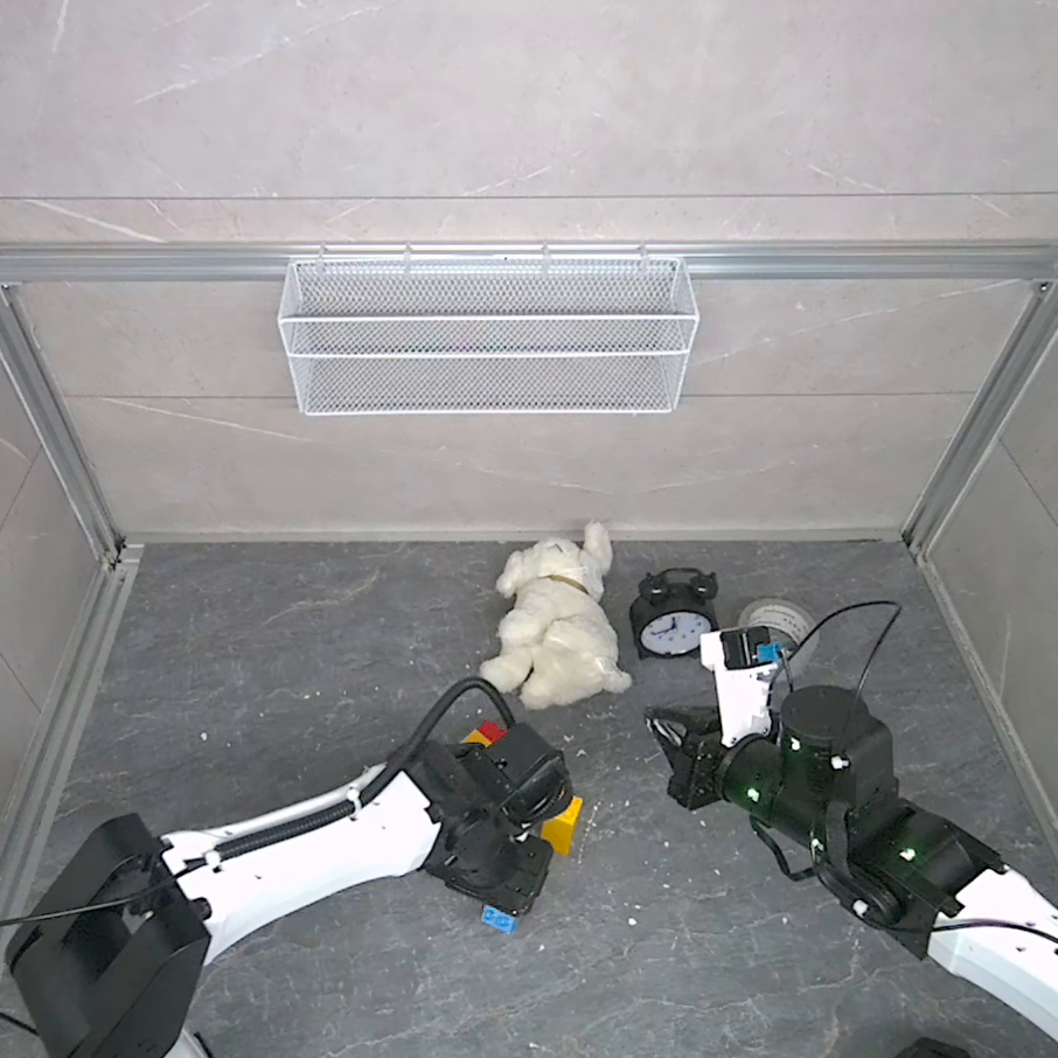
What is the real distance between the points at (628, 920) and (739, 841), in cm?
16.2
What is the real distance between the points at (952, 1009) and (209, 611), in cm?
96.5
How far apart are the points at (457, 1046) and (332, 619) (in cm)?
55.1
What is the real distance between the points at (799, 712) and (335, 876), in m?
0.331
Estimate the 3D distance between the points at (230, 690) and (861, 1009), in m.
0.781
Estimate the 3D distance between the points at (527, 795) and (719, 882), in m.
0.357
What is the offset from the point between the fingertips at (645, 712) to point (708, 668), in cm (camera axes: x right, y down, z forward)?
3.5, -4.5, -7.9
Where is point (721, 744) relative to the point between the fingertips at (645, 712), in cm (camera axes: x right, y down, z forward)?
4.1, 1.4, -9.5
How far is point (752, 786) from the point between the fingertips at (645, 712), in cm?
13.9
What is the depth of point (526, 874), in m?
0.738
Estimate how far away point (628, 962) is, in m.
0.857
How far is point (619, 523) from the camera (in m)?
1.259
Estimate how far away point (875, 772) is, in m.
0.564
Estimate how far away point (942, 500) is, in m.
1.200
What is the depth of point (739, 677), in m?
0.670
